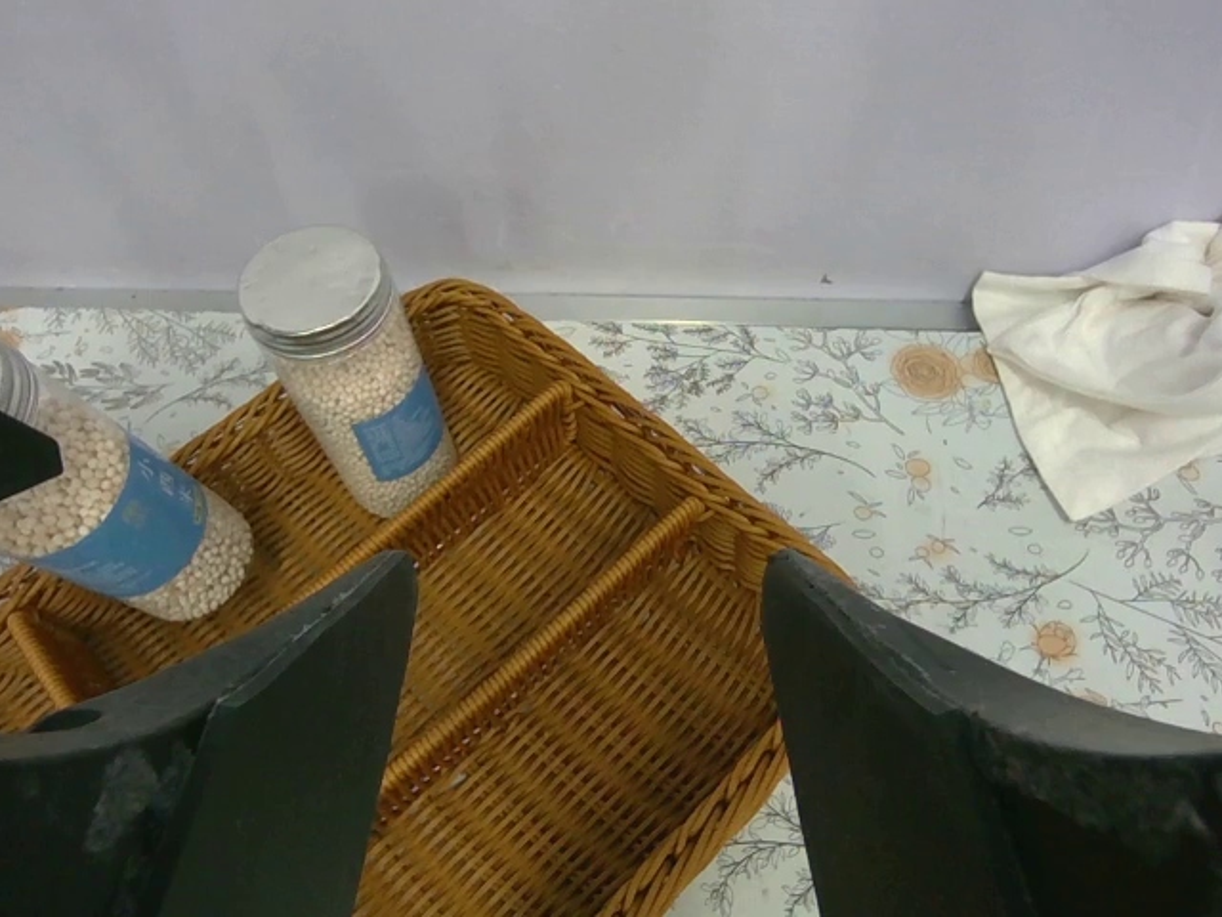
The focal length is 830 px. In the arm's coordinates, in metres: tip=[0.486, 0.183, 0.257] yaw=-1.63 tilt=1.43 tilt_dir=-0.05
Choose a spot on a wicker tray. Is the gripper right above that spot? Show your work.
Wicker tray: at (589, 763)
Where the gripper would land: (623, 805)
Error right in the picture ~ -0.015 m
Error up in the picture ~ 0.018 m
Picture right, in the arm's axes = (cos(yaw), sin(yaw)) = (cos(-1.63), sin(-1.63)) = (-0.059, -0.998)
Picture up, in the arm's axes = (-sin(yaw), cos(yaw)) = (0.998, -0.059)
Move = error right * picture right + error up * picture up = -0.015 * (-0.059, -0.998) + 0.018 * (0.998, -0.059) = (0.019, 0.014) m
Goal = tip + move = (0.486, 0.183) + (0.019, 0.014) = (0.505, 0.197) m
Distance to move = sqrt(0.019**2 + 0.014**2) = 0.024 m
Lined up (within 0.02 m)? 0.024 >= 0.02, so no
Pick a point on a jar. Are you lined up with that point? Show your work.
Jar: at (123, 526)
Where the gripper would land: (623, 805)
Error right in the picture ~ -0.178 m
Error up in the picture ~ 0.076 m
Picture right, in the arm's axes = (cos(yaw), sin(yaw)) = (cos(-1.63), sin(-1.63)) = (-0.059, -0.998)
Picture up, in the arm's axes = (-sin(yaw), cos(yaw)) = (0.998, -0.059)
Move = error right * picture right + error up * picture up = -0.178 * (-0.059, -0.998) + 0.076 * (0.998, -0.059) = (0.086, 0.173) m
Goal = tip + move = (0.486, 0.183) + (0.086, 0.173) = (0.572, 0.356) m
Distance to move = sqrt(0.086**2 + 0.173**2) = 0.193 m
Lined up (within 0.02 m)? 0.193 >= 0.02, so no
